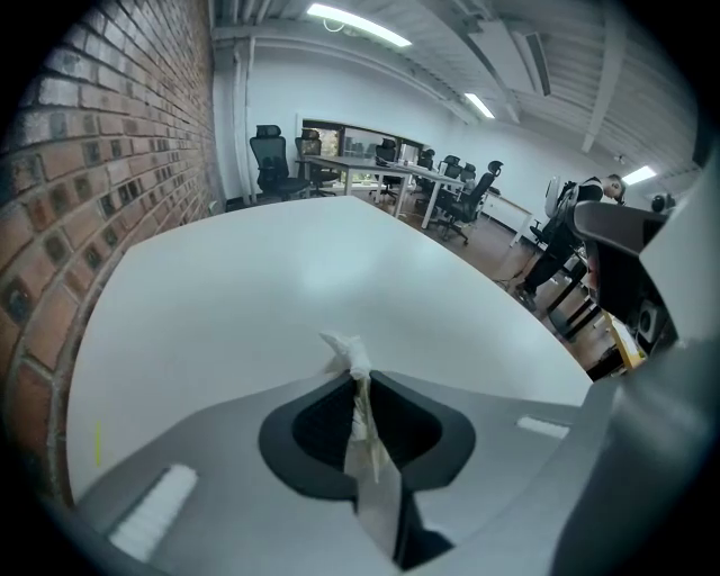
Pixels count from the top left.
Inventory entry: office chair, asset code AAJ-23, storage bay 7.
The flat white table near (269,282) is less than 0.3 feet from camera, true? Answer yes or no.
No
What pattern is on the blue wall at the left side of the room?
The wall on the left isn't blue; it is reddish-brown brick.
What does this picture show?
A fisheye view from a gripper over a white table in an office, with a brick wall on the left, desks and black chairs in the background, and a person standing on the right.
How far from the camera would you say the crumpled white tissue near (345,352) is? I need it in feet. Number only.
0.4
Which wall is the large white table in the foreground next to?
The brick wall
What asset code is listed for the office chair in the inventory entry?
The asset code listed for the office chair is AAJ-23.
